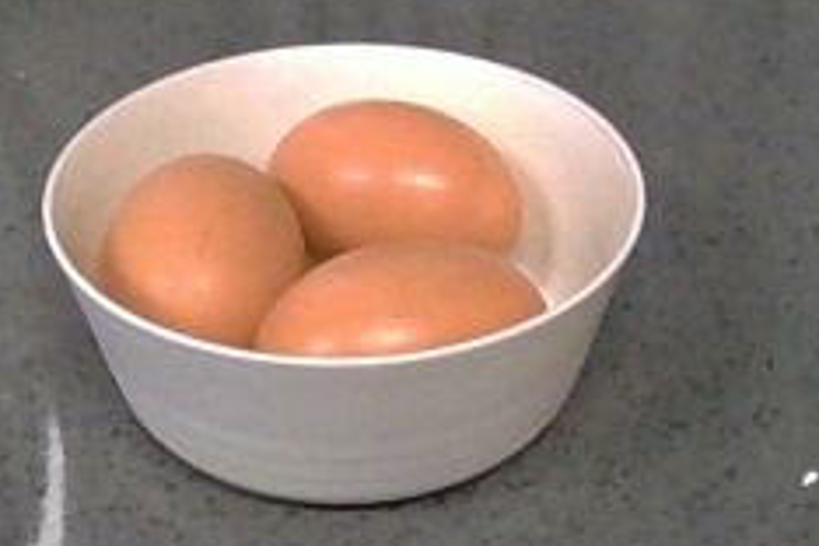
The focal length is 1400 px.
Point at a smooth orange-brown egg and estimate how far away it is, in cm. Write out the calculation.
Pixel: (379, 173)
Endpoints: (278, 178), (512, 173)
Size in the image = √((512 - 278)² + (178 - 173)²) = 234 px
True size ≈ 5.1 cm
Depth = focal length · true size / size in the image = 1400 · 5.1 / 234 = 30.5 cm
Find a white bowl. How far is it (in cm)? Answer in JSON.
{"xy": [309, 428], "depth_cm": 24.3}
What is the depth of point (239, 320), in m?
0.27
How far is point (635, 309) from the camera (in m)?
0.32
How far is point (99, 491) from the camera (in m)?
0.27
